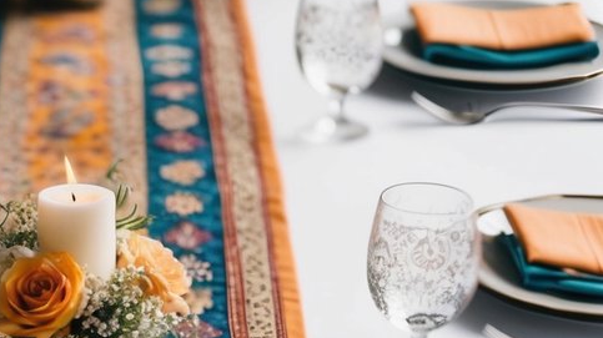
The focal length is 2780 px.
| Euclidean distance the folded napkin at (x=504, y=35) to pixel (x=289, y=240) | 0.4 m |
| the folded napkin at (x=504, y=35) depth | 2.6 m |
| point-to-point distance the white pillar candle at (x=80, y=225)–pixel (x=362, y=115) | 0.6 m |
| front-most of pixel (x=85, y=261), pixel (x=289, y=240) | pixel (x=85, y=261) |
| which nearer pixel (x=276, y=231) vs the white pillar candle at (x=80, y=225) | the white pillar candle at (x=80, y=225) |
